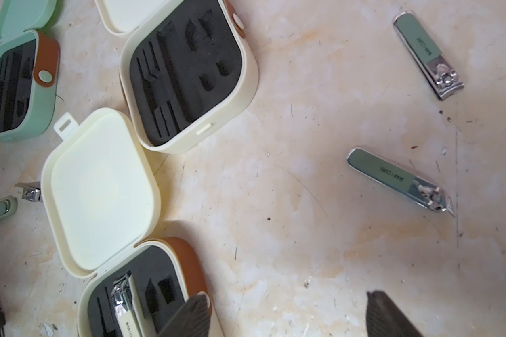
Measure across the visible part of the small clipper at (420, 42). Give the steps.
Actual size ≈ 5.8 cm
Opposite edges: (401, 12), (453, 94)
Size in pixels = √((453 − 401)² + (94 − 12)²) = 97 px
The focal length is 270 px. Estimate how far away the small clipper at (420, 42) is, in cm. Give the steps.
Depth = focal length × actual size ÷ size in pixels = 270 × 5.8 ÷ 97 = 16.1 cm
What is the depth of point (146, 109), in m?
0.227
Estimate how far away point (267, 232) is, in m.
0.183
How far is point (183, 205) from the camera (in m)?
0.213
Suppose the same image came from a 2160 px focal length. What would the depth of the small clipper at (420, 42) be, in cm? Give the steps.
Depth = focal length × actual size ÷ size in pixels = 2160 × 5.8 ÷ 97 = 129.2 cm
